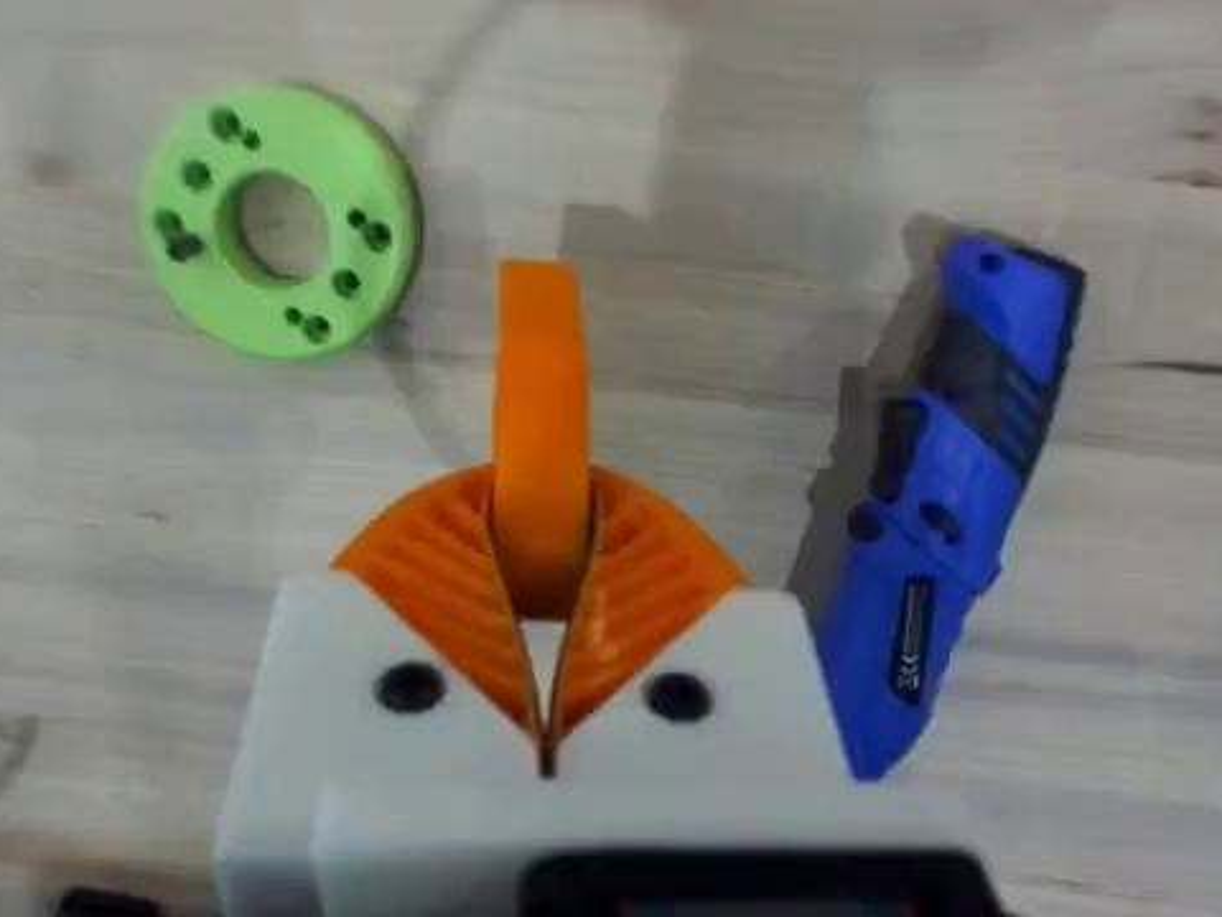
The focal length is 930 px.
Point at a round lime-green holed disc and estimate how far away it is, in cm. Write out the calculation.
Location: (253, 131)
Opposite edges: (141, 222), (418, 222)
Span in pixels = 418 - 141 = 277 px
Real span ≈ 9.1 cm
Distance from the camera = focal length * real span / span in pixels = 930 * 9.1 / 277 = 30.6 cm
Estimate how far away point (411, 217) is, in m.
0.310
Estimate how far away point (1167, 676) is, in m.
0.365
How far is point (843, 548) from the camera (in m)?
0.355
